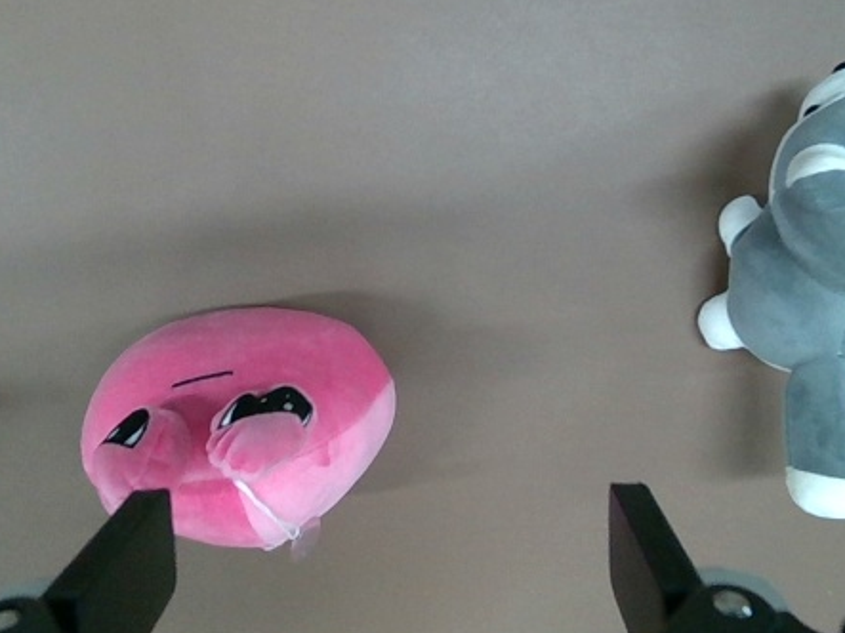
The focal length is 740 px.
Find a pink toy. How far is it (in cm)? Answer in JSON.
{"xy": [256, 412], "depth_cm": 35.7}
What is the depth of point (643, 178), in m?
0.525
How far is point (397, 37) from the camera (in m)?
0.508
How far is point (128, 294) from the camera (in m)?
0.525
